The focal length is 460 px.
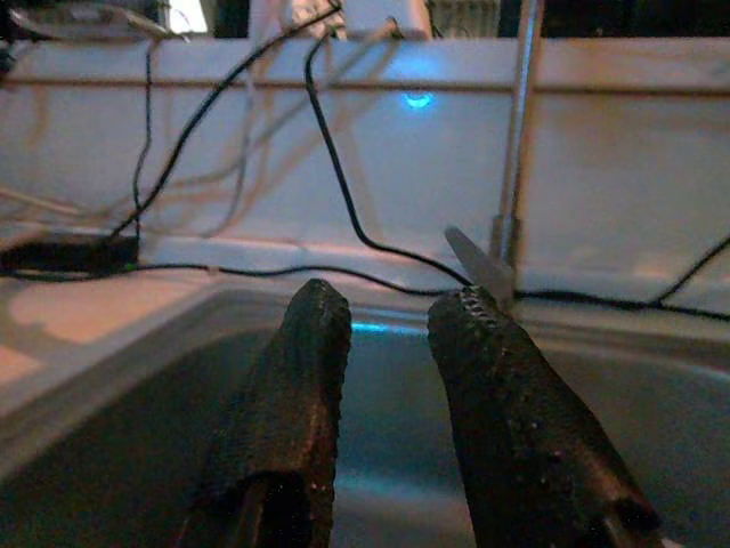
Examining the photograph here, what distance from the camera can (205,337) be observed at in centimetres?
35.7

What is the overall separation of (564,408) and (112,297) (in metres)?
0.447

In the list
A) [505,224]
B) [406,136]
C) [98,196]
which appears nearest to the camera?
[505,224]

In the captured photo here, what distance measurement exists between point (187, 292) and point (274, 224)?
4.53 inches

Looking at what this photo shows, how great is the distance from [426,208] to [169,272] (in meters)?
0.283

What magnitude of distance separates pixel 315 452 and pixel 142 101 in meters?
0.510

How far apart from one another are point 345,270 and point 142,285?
0.670 feet

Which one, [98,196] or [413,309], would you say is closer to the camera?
[413,309]

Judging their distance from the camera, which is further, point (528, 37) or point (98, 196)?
point (98, 196)

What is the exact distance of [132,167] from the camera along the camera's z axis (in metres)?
0.493

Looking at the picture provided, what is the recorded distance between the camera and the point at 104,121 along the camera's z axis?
0.490 metres

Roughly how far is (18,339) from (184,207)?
0.218m

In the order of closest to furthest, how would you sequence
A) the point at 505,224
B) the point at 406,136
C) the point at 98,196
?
the point at 505,224 < the point at 406,136 < the point at 98,196

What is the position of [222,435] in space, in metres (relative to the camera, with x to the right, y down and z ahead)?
(-0.019, 0.023, 0.062)

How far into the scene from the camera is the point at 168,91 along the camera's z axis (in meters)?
0.462

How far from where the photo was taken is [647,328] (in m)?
0.391

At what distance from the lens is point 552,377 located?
6.9 centimetres

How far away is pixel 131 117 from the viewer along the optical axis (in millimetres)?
480

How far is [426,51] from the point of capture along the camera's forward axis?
392 millimetres

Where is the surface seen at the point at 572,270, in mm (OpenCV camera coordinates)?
(201, 2, 437)

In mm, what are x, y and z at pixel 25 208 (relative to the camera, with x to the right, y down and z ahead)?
(-406, -72, 545)

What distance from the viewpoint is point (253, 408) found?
0.210ft
